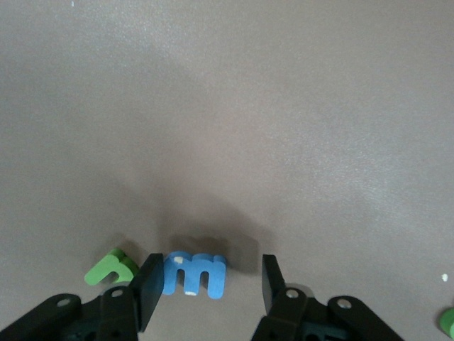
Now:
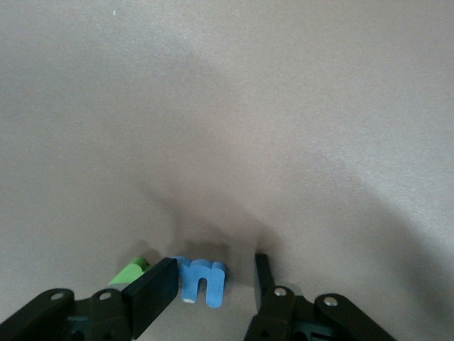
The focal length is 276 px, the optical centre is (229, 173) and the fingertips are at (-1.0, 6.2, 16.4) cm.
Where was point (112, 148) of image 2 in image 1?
[76, 139]
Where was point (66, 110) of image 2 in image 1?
[26, 102]
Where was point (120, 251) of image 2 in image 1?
[93, 243]
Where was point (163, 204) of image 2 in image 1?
[139, 197]
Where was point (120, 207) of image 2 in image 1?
[90, 199]
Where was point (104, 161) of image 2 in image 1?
[69, 153]
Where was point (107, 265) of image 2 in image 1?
[79, 257]
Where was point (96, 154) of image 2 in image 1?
[60, 146]
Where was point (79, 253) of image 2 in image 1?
[48, 247]
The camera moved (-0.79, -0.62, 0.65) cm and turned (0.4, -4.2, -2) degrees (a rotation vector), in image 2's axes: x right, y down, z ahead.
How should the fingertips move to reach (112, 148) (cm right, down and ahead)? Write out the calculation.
Match in image 1: (76, 139)
Lens distortion: small, but the parallax is too slight for a reliable depth
Depth by eye ≈ 14.7 cm
Right of the camera = (x - centre x) * depth / focal length = (112 - 229) * 14.7 / 276 = -6.2 cm
Down from the camera = (y - centre y) * depth / focal length = (148 - 173) * 14.7 / 276 = -1.3 cm
From the fingertips = (right, down, depth) - fingertips = (-6.2, -1.3, 14.7) - (-1.0, 6.2, 16.4) = (-5.2, -7.5, -1.7) cm
Would the fingertips close on that exact spot? no
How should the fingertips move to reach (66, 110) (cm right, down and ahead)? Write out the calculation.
Match in image 1: (26, 102)
Lens distortion: small
Without the rotation = (26, 102) rotated by (-0.4, 4.2, 2) degrees = (58, 101)
Parallax in y = 101 - 110 = -9 px, too small to triangulate
Depth by eye ≈ 14.4 cm
Right of the camera = (x - centre x) * depth / focal length = (66 - 229) * 14.4 / 276 = -8.5 cm
Down from the camera = (y - centre y) * depth / focal length = (110 - 173) * 14.4 / 276 = -3.3 cm
From the fingertips = (right, down, depth) - fingertips = (-8.5, -3.3, 14.4) - (-1.0, 6.2, 16.4) = (-7.5, -9.5, -2.0) cm
Would the fingertips close on that exact spot? no
